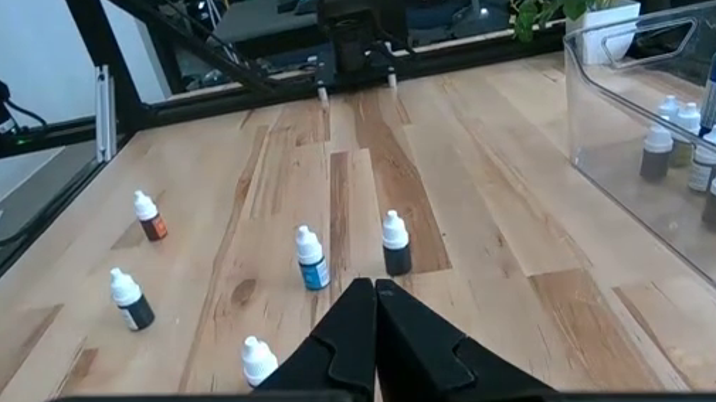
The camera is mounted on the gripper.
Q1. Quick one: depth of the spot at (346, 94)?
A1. Approximately 28.2 in

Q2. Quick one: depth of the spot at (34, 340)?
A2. Approximately 12.9 in

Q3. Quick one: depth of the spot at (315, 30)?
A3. Approximately 37.5 in

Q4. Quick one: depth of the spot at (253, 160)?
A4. Approximately 21.8 in

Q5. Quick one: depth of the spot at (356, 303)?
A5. Approximately 3.5 in

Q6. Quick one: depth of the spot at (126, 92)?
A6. Approximately 27.3 in

